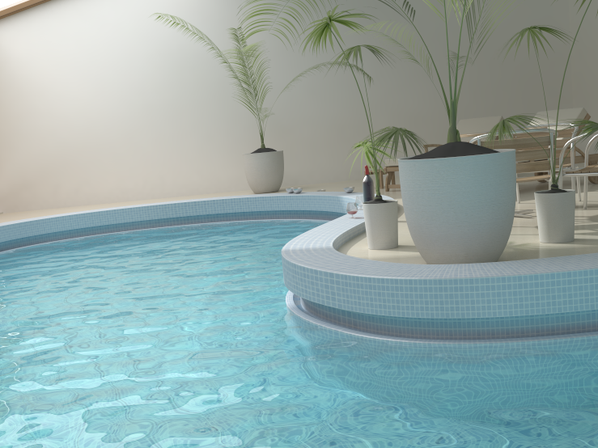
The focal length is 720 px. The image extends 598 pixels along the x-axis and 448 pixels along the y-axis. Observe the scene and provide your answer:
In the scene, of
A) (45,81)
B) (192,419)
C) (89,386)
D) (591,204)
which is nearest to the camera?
(192,419)

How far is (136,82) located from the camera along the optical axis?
12.1m

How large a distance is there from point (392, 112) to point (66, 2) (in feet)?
19.1

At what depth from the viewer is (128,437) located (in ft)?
8.96

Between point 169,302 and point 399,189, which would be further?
point 399,189

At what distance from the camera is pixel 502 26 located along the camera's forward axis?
1241 cm

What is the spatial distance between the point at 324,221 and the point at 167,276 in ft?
11.0

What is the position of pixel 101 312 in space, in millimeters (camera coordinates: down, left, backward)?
(622, 1385, -4957)

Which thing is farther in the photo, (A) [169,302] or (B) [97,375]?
(A) [169,302]

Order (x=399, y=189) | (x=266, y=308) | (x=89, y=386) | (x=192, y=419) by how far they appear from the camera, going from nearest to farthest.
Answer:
(x=192, y=419)
(x=89, y=386)
(x=266, y=308)
(x=399, y=189)

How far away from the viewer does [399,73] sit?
1239 cm

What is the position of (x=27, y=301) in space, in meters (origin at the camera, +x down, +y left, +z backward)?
(0.61, 2.16, -5.58)

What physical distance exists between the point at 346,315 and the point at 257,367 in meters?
0.79

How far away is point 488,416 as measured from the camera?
270 cm

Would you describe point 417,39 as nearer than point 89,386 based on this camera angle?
No

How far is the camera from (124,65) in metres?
12.1

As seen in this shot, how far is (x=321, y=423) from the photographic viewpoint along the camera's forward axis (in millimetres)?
2741

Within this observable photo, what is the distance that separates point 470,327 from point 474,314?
138mm

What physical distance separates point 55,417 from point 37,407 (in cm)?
20

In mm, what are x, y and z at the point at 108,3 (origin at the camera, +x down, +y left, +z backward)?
(-3725, 3211, -11967)

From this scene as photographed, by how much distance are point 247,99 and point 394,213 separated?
25.3 feet

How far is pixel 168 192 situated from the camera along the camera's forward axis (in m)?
12.4

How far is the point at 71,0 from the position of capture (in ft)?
39.1
